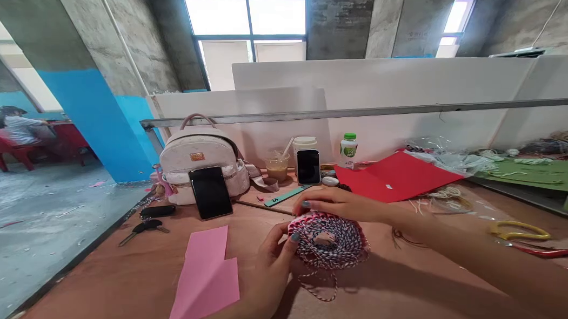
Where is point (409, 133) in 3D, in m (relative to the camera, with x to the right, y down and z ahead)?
(0.518, -0.146, 0.703)

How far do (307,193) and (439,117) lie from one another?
2.469ft

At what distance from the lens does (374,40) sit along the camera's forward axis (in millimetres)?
1806

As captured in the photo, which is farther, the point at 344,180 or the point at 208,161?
the point at 344,180

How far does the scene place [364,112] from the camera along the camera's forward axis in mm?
574

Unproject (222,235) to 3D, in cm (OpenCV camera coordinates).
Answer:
(-13.5, 22.1, 38.7)

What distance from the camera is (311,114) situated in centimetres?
56.7

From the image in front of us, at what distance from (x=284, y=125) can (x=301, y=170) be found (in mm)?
309

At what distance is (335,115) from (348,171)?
0.941ft

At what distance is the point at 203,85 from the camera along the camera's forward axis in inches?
130.14

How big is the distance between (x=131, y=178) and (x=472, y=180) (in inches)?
132.08

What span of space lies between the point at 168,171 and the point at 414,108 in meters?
0.837

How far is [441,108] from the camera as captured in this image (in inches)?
25.14

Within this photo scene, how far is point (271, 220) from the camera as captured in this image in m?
0.427

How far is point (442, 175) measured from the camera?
540mm

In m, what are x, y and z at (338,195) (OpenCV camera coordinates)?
(0.084, 0.073, 0.271)

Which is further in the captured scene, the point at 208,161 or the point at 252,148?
the point at 252,148

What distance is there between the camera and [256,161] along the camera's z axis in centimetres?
71.1

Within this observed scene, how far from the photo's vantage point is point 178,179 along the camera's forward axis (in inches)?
16.71

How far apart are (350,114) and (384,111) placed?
133mm
